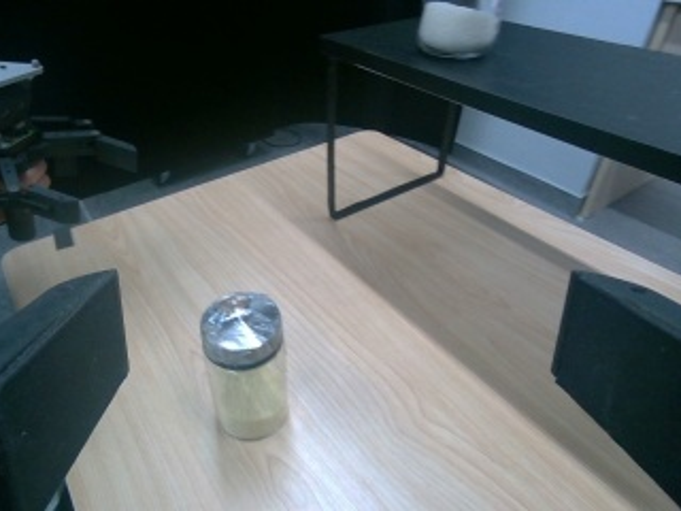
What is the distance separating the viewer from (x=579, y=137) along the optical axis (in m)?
0.34

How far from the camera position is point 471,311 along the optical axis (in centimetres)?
55.1

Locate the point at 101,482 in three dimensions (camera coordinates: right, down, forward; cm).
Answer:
(-20.3, 19.3, 37.4)

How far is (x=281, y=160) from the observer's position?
86.1cm

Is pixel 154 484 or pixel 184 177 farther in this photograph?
pixel 184 177

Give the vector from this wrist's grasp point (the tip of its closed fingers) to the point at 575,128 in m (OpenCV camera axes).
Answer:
(0.163, -0.094, 0.222)

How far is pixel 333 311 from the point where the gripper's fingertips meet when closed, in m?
0.44

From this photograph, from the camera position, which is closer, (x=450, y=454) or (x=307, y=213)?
(x=450, y=454)

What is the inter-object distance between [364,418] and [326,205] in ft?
1.25

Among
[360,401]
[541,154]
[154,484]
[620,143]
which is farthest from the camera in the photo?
[541,154]

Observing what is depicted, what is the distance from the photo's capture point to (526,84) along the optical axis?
1.293ft

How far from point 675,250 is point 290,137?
158.9 cm

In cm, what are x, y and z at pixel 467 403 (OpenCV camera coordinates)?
(11.9, 14.1, 45.2)

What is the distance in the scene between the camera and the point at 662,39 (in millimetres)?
1451

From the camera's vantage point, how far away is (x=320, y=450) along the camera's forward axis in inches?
16.02

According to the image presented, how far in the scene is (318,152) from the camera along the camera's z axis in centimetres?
88.8

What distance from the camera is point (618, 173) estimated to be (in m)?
1.81

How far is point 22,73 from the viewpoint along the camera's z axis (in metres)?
0.45

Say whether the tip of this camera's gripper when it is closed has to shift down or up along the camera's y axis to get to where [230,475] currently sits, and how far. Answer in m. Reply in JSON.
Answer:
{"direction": "down", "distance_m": 0.180}

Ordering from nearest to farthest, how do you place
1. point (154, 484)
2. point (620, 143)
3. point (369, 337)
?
point (620, 143), point (154, 484), point (369, 337)

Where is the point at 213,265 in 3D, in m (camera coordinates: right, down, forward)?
(-0.171, 0.013, 0.611)

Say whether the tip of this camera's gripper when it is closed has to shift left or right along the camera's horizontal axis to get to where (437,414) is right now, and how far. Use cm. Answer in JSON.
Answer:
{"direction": "right", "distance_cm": 9.1}

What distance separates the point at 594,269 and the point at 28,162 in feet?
2.21

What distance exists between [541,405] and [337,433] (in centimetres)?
19.5

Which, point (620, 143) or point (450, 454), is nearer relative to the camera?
point (620, 143)

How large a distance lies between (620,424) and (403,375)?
400 millimetres

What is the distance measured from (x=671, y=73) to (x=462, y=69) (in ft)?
0.55
